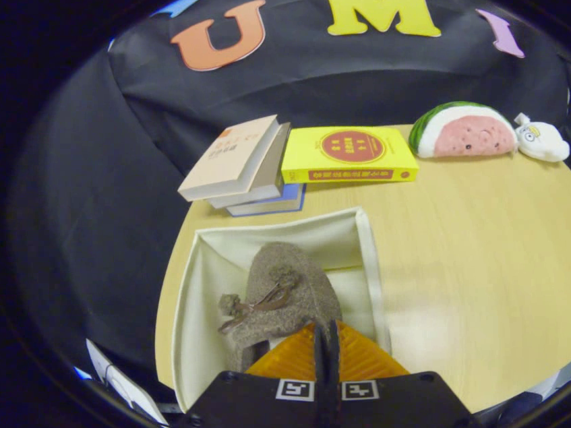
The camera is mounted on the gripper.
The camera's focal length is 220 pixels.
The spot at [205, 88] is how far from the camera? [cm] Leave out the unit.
60.1
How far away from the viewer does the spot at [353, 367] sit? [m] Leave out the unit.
0.074
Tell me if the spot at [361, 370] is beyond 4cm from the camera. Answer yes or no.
yes
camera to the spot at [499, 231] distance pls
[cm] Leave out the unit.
24.0
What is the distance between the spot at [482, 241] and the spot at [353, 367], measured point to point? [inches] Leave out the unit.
13.4
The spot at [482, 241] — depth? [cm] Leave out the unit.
24.6
